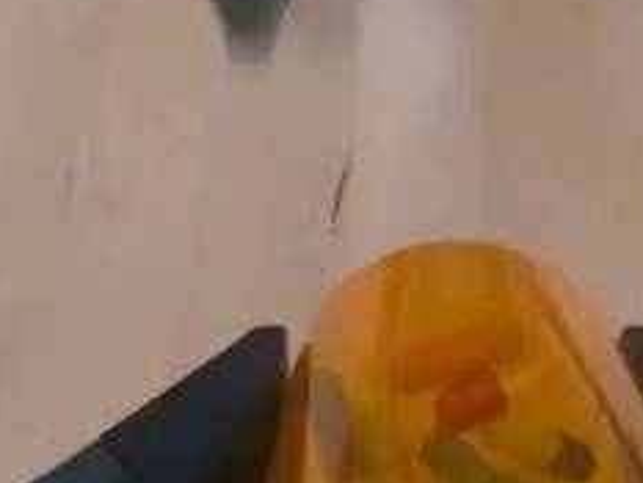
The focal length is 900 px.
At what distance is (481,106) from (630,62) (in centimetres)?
7.4

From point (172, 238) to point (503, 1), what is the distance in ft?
0.60

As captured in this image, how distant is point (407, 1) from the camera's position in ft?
1.22

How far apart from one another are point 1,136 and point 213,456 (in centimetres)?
25.6

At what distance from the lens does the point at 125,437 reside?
0.08 m

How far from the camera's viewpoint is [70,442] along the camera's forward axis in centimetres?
24.4

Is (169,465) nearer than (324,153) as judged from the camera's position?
Yes

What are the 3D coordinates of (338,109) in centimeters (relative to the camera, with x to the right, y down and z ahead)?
(0.7, -4.9, 32.9)

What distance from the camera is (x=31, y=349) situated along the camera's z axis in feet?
0.85

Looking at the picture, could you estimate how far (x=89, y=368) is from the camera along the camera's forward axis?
0.845ft

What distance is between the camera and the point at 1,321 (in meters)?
0.26

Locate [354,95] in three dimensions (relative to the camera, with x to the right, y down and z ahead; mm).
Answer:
(13, -54, 334)

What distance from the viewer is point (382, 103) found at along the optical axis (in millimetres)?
333

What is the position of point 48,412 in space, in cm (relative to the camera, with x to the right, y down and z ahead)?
(-7.4, 4.7, 24.8)

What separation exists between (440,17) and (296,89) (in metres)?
0.08

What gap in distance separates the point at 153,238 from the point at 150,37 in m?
0.10

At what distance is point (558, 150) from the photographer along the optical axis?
0.33m

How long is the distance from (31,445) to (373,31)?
0.669 ft

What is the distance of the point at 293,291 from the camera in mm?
280
